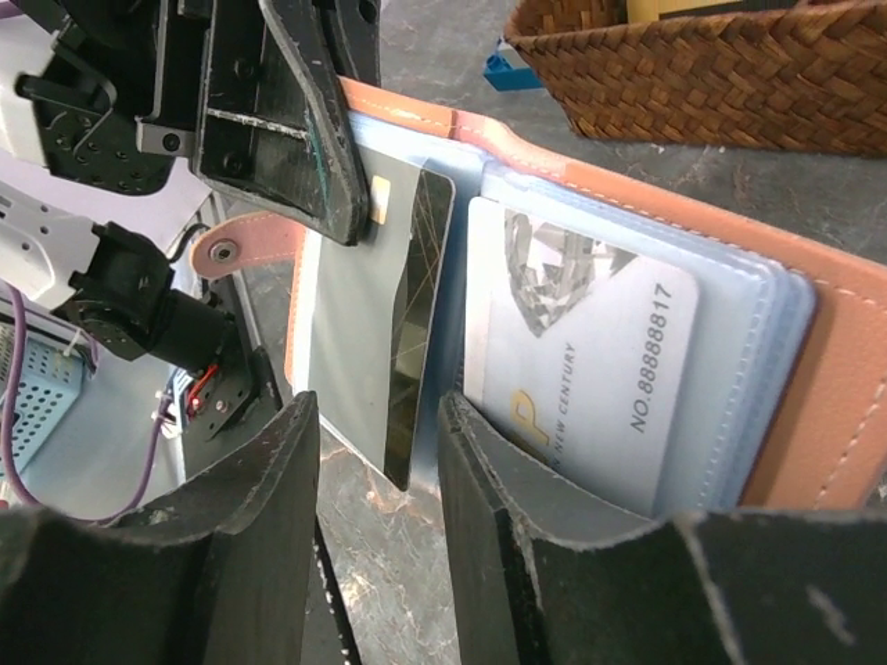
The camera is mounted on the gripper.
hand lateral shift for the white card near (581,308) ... 1.4 in right
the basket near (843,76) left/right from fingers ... 6.2 in right
